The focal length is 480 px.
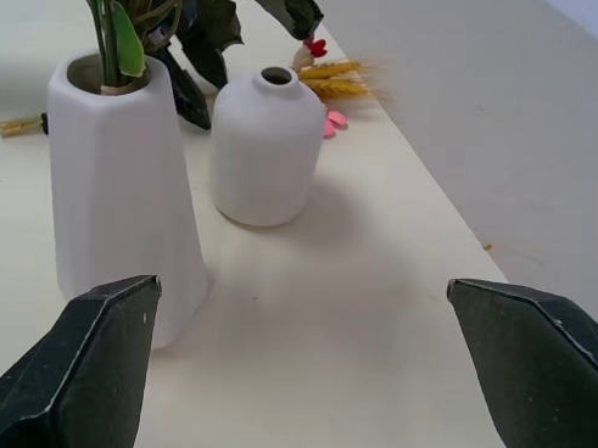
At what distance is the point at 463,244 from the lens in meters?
0.367

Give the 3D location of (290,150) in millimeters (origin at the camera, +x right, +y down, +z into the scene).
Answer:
(-5, -44, 290)

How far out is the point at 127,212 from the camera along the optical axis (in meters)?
0.192

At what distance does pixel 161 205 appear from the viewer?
0.200 metres

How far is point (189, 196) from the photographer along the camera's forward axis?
0.714 feet

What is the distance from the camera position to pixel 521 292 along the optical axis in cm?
8.3

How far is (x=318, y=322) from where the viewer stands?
0.955ft

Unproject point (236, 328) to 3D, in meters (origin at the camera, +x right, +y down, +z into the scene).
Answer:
(-0.036, 0.060, 0.275)

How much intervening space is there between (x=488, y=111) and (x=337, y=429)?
386mm

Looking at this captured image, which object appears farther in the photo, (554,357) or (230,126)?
(230,126)

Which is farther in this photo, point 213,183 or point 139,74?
point 213,183

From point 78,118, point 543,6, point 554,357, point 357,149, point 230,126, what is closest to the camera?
point 554,357

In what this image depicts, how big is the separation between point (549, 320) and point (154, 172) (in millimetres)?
154

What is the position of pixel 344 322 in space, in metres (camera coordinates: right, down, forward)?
(0.027, 0.060, 0.295)

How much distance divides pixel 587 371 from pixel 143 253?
178 millimetres

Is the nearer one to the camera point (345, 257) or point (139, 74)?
point (139, 74)

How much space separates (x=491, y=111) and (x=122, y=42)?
0.437m

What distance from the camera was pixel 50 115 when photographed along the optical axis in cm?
17.5

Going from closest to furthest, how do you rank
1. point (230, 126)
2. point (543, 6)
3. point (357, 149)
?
point (230, 126)
point (357, 149)
point (543, 6)

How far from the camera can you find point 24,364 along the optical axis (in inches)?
2.37

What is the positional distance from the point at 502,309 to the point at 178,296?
0.595ft

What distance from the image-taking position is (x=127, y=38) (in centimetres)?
16.3
